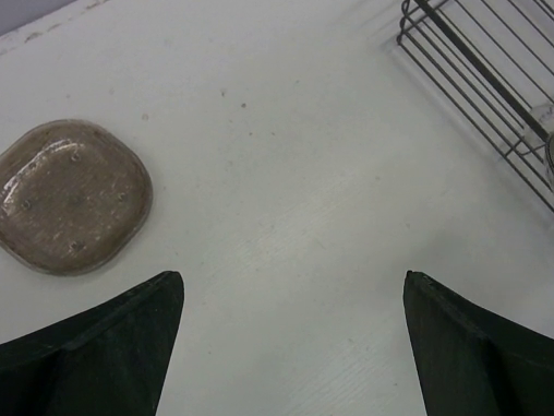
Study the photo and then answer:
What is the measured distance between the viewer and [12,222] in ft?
1.369

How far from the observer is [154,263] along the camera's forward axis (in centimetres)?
43.6

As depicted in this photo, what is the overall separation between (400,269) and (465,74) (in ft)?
0.868

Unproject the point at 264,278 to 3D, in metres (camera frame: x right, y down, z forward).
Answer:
(-0.012, 0.074, 0.442)

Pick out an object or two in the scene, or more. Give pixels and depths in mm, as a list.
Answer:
- rack [503, 56]: 538 mm

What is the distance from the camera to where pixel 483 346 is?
0.255 ft

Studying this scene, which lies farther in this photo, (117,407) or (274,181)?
(274,181)

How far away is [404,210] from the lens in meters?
0.476

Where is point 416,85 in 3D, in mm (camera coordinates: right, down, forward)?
(170, -149, 519)

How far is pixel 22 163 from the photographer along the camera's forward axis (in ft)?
1.400

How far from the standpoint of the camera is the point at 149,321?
121 mm

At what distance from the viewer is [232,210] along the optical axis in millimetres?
458

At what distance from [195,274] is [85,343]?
354 millimetres

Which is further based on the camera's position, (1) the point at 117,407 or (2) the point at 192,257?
(2) the point at 192,257

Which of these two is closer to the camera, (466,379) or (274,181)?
(466,379)

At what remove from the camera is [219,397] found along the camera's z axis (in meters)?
0.408

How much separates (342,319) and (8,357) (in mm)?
390
